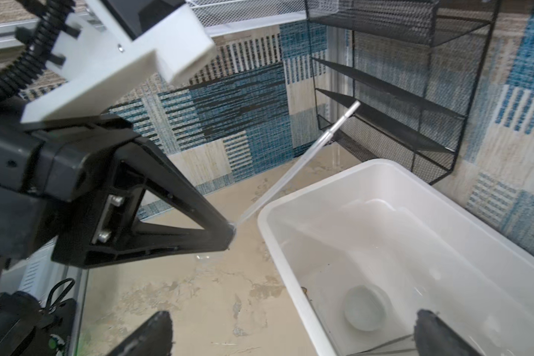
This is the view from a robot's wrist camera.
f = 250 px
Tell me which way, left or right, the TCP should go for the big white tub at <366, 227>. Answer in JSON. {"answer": "right"}
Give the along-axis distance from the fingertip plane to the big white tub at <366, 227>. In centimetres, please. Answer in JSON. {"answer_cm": 32.4}
